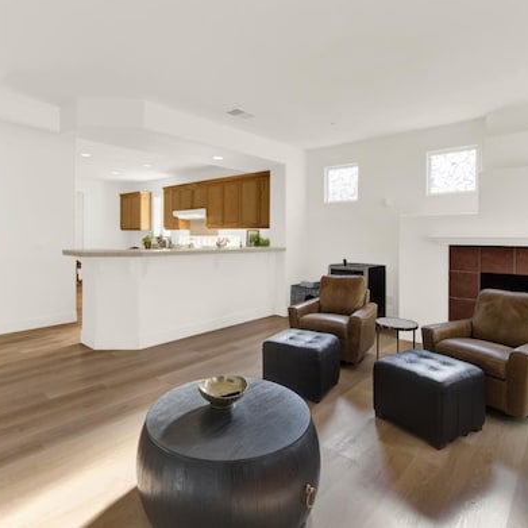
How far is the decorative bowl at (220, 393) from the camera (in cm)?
192.5
